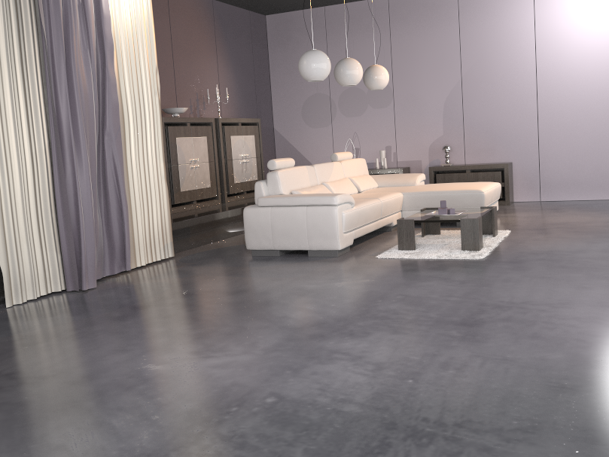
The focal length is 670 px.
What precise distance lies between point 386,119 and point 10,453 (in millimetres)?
8043

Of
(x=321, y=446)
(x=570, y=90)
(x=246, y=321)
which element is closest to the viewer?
(x=321, y=446)

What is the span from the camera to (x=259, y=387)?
2770mm

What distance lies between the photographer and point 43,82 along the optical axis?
16.2 feet

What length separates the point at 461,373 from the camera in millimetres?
2743

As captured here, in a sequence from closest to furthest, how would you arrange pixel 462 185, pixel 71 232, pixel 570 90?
1. pixel 71 232
2. pixel 462 185
3. pixel 570 90

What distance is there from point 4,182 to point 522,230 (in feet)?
15.0

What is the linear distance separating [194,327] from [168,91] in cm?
498

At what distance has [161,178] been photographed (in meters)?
6.16

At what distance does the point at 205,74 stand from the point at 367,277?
500 cm

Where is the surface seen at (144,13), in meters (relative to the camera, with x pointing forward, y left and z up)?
(5.92, 1.42, 1.91)

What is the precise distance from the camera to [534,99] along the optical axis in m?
8.78

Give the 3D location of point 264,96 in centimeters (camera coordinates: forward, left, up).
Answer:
(1026, 61, 203)

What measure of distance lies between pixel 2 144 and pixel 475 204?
450 centimetres

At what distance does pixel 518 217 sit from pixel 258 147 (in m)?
3.67

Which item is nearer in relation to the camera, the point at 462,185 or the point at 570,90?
the point at 462,185

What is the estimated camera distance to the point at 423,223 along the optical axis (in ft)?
21.1

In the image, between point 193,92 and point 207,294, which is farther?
point 193,92

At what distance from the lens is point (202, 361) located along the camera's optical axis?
3.17 meters

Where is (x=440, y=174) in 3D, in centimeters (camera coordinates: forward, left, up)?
(905, -185, 74)

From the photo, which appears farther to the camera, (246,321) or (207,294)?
(207,294)

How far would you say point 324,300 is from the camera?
4.20m

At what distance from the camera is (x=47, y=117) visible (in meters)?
4.96
